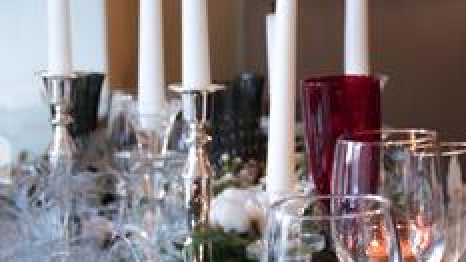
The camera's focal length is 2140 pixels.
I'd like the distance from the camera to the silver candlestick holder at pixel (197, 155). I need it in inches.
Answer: 69.2 in
